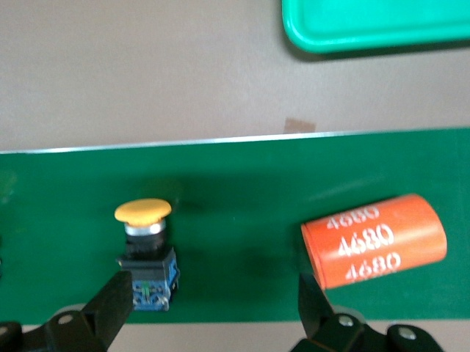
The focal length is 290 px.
- Report the depth value at the orange cylinder.
[A] 183 millimetres
[B] 760 millimetres
[C] 373 millimetres
[D] 90 millimetres
- A
- how far left right up down to get on the orange cylinder
[A] right by 113 millimetres and up by 20 millimetres
[B] left by 113 millimetres and up by 20 millimetres
- A
